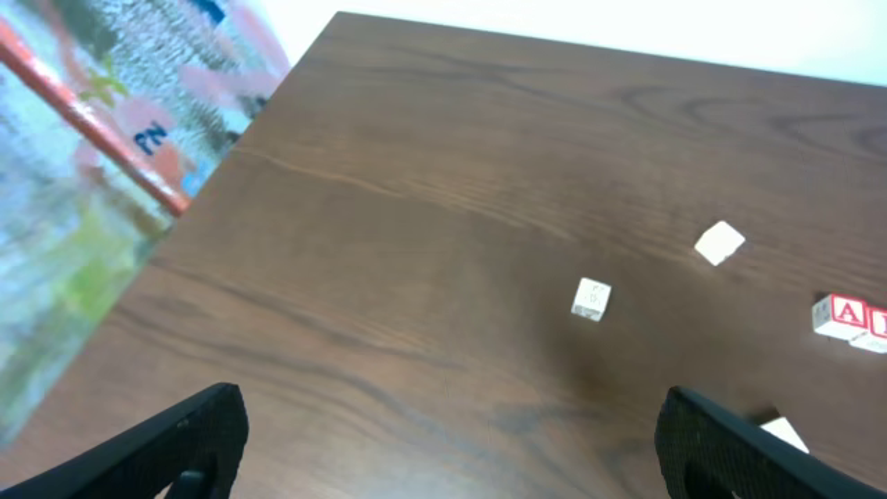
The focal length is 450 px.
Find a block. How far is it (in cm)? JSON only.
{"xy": [839, 311], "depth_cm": 42.1}
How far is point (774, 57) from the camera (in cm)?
61.9
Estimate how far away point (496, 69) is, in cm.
68.1
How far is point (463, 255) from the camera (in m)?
0.528
